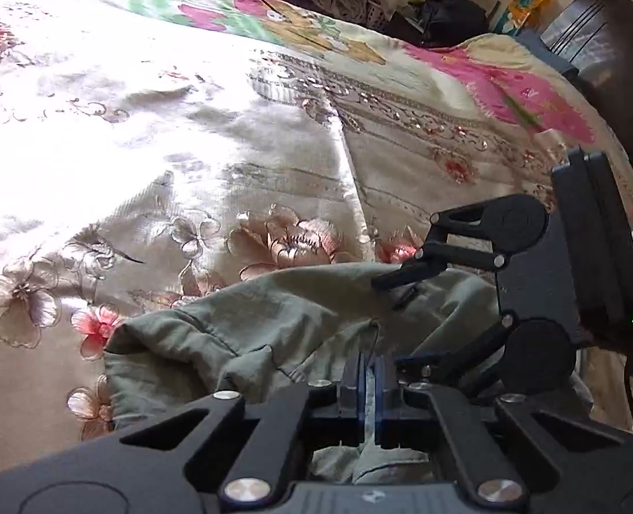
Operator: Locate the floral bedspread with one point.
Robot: (137, 150)
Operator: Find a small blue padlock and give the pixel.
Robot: No small blue padlock in this image
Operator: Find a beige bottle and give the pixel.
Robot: Not found
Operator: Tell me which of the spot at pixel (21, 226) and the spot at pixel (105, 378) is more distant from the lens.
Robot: The spot at pixel (21, 226)
